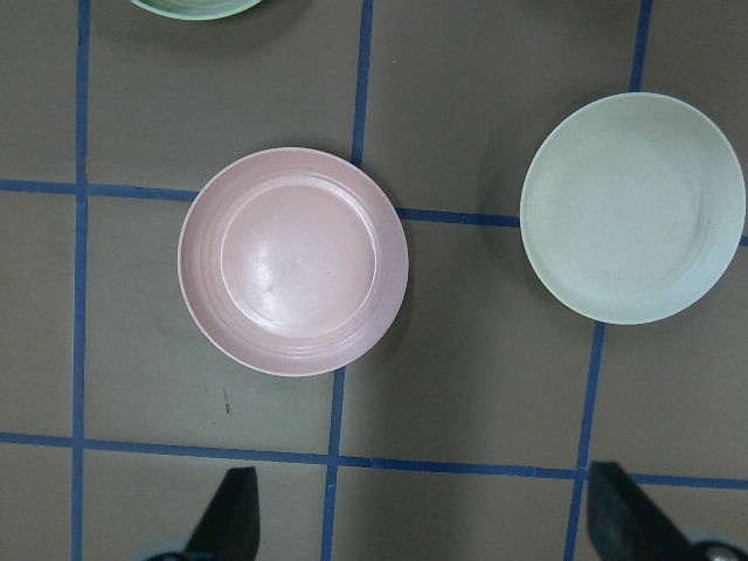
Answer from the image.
(1) Along the direction of approach, how far does the cream-white plate @ 631,208 lie ahead of the tips?
Solution: 0.348 m
(2) How much more must the gripper move forward for its fingers to be level with the pale pink plate @ 293,260?
Solution: 0.342 m
(3) What direction, left or right, puts the gripper in line with the cream-white plate @ 631,208?
Solution: right
(4) left/right distance from the fingertips to the pale pink plate @ 293,260
Solution: 0.091 m to the left
(5) Give the up/down error between the gripper's forward axis and the cream-white plate @ 631,208, measured in the wrist camera view.
Solution: 0.087 m up
